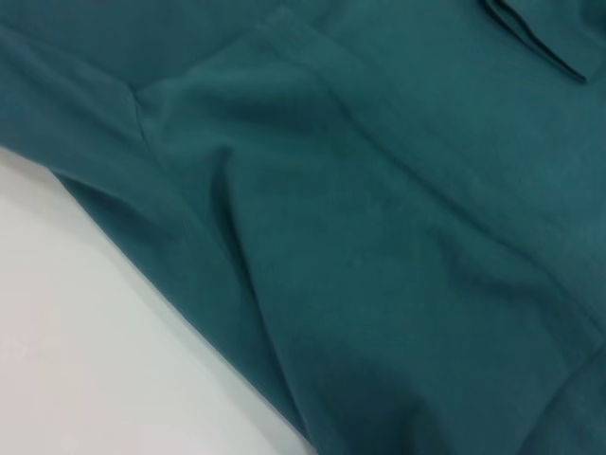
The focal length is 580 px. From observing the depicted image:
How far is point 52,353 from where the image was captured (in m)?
0.19

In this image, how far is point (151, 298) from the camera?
20.6 cm

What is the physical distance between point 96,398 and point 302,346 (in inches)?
2.77

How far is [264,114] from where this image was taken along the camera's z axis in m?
0.24

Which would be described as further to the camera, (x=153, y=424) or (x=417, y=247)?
(x=417, y=247)

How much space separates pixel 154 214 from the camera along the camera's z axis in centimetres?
21.5

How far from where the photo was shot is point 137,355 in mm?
196

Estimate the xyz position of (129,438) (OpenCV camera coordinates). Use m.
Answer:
(-0.053, 0.066, 0.185)

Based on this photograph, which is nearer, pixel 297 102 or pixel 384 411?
pixel 384 411

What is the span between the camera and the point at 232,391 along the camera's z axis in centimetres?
19.6

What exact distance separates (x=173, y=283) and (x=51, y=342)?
0.145 feet

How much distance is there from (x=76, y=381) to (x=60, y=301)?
2.9 centimetres

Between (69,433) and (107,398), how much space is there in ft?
0.05

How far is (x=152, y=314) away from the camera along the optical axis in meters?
0.20

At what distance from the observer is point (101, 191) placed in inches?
8.57

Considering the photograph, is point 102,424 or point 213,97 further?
point 213,97

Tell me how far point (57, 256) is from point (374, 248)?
0.12m

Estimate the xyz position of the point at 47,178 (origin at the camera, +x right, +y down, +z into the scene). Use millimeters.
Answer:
(-95, -20, 222)

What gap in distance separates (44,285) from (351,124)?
0.14 meters

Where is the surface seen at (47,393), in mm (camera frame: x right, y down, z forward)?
(-80, 53, 188)

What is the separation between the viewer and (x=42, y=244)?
21.1 cm
